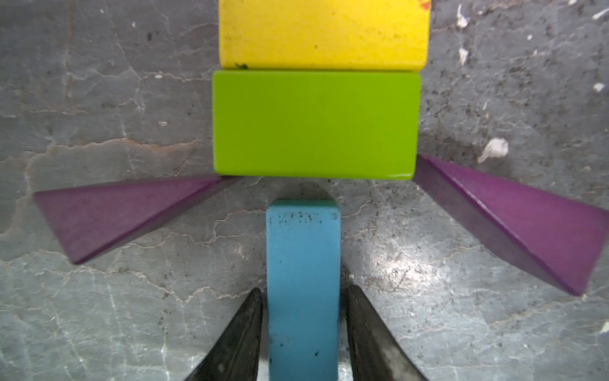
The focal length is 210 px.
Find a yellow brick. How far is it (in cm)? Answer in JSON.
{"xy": [323, 33], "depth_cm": 5.9}
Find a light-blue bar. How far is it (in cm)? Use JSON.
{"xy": [303, 243], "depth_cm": 8.0}
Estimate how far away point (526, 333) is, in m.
0.095
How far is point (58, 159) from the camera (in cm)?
9.7
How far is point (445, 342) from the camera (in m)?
0.096
